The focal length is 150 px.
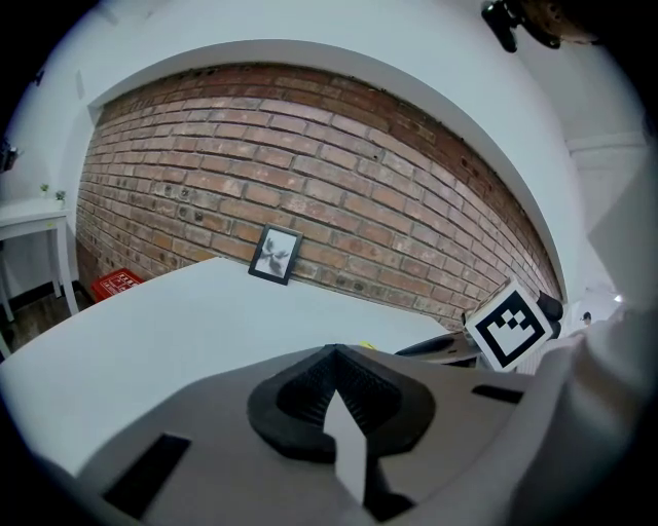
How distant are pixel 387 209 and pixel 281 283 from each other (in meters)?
0.378

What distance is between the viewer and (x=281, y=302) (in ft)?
1.065

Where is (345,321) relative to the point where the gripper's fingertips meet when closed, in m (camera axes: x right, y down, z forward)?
(0.026, 0.077, 0.236)

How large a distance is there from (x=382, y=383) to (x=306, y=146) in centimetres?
52.5

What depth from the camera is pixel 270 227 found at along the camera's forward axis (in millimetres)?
411

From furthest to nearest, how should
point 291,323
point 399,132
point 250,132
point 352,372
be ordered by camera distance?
point 399,132 → point 250,132 → point 291,323 → point 352,372

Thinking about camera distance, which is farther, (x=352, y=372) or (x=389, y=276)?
(x=389, y=276)

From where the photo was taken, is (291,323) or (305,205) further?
(305,205)

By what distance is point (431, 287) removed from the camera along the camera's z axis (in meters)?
0.518

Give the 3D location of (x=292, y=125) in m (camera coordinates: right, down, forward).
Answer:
(-0.116, -0.417, 0.364)

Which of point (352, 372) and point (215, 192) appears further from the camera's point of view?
point (215, 192)

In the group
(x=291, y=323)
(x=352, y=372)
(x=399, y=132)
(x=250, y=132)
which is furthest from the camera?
(x=399, y=132)

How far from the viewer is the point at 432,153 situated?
411 mm

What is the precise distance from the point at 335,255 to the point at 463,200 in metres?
0.530

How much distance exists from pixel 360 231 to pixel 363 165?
0.657ft

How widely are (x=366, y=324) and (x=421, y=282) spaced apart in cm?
29.0

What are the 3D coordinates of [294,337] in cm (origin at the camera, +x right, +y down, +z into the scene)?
(-6.1, 12.0, 23.9)

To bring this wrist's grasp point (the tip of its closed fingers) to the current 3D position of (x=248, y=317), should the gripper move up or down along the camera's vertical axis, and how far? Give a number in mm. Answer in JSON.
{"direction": "down", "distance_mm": 37}

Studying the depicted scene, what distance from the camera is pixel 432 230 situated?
0.472 metres

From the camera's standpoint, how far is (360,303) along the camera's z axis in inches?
18.33

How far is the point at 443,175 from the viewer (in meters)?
0.431

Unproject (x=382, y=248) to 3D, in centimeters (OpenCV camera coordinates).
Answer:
(16.2, -5.2, 47.0)

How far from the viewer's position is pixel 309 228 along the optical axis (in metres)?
0.438

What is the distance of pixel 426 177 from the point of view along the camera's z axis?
0.430 metres

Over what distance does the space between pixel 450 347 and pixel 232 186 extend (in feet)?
1.988

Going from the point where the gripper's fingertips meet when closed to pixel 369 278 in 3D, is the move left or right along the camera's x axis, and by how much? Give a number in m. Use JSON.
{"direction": "right", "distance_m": 0.115}

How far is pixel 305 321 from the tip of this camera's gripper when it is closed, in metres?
0.201
